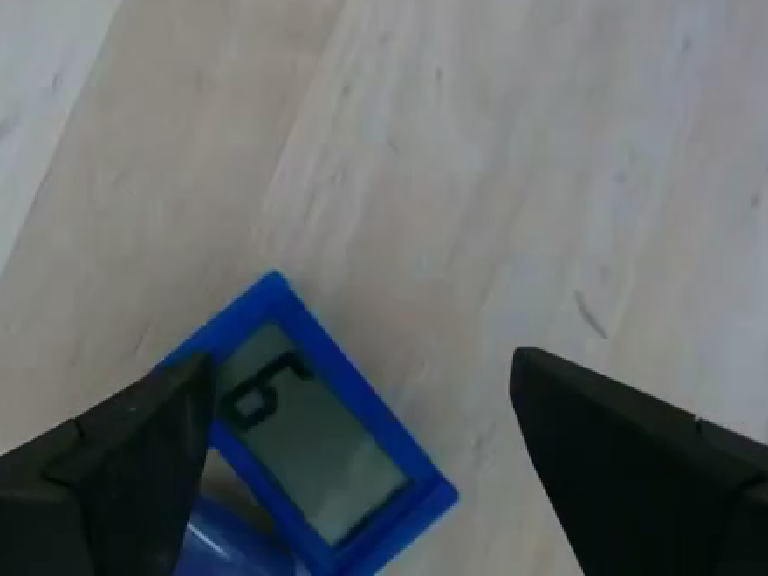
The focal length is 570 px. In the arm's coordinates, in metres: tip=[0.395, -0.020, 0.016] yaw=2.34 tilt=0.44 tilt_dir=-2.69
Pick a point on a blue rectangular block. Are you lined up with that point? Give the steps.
Blue rectangular block: pixel (330, 445)
Spot straight below the gripper: (350, 361)
Gap right in the picture ~ -0.004 m
Gap up in the picture ~ -0.018 m
Picture right, in the arm's axes = (cos(yaw), sin(yaw)) = (cos(2.34), sin(2.34)) = (-0.696, 0.718)
Picture up, in the arm's axes = (-sin(yaw), cos(yaw)) = (-0.718, -0.696)
Move = gap right * picture right + gap up * picture up = -0.004 * (-0.696, 0.718) + (-0.018) * (-0.718, -0.696) = (0.016, 0.010) m
New position = tip + move = (0.395, -0.020) + (0.016, 0.010) = (0.411, -0.010) m
Length of the move = sqrt(0.016**2 + 0.010**2) = 0.019 m
Lined up (within 0.02 m)? 0.019 < 0.02, so yes
